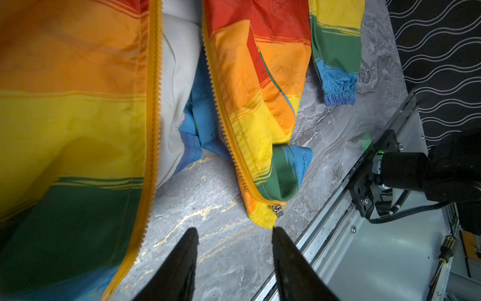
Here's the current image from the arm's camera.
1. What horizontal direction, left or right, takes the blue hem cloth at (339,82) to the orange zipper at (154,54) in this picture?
left
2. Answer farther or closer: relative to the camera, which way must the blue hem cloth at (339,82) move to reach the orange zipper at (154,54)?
closer
